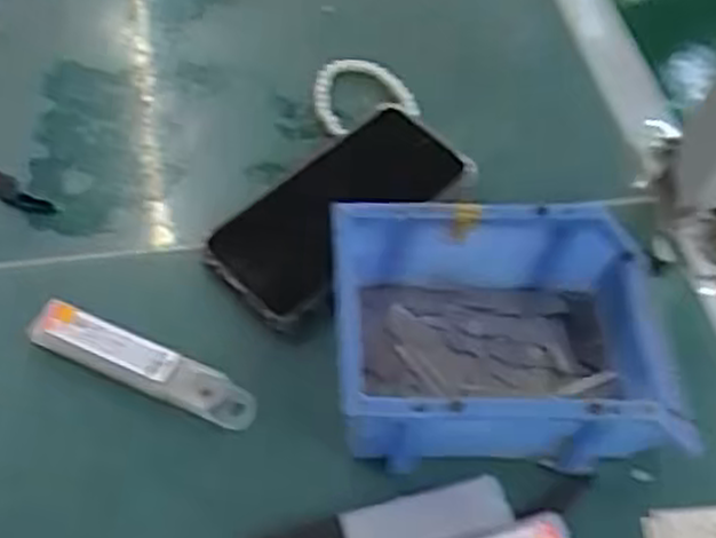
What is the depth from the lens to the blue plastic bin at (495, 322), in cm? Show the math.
Edge pixels: (338, 341), (667, 341)
Real size parallel to the image plane: about 16.7 cm
Apparent size = 667 - 338 = 329 px
Focal length: about 880 px
Distance from the camera = focal length * real size / apparent size = 880 * 16.7 / 329 = 44.7 cm
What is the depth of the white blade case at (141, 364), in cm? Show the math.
Edge pixels: (36, 317), (255, 415)
Real size parallel to the image plane: about 12.7 cm
Apparent size = sqrt((255 - 36)^2 + (415 - 317)^2) = 240 px
Distance from the camera = focal length * real size / apparent size = 880 * 12.7 / 240 = 46.6 cm
